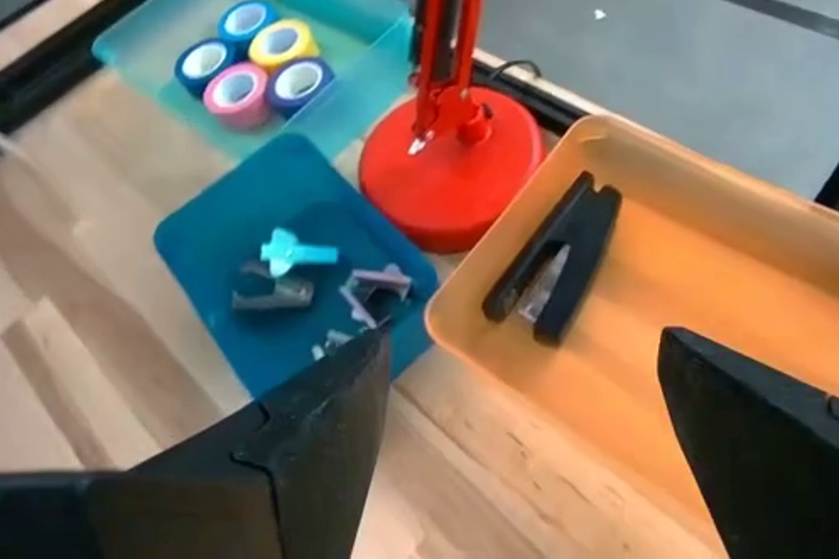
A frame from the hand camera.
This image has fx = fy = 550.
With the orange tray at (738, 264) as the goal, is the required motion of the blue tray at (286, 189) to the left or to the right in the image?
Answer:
Right
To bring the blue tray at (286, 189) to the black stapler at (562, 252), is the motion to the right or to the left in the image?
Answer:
Right
